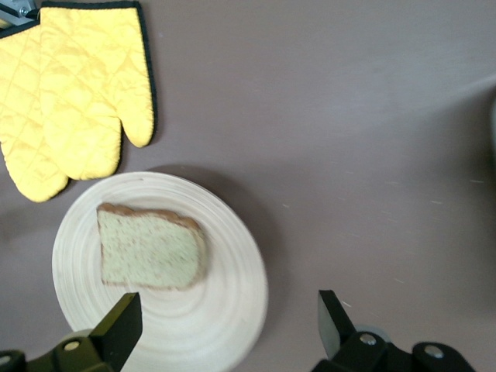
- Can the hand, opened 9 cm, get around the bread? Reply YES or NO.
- NO
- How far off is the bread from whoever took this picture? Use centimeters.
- About 39.8 cm
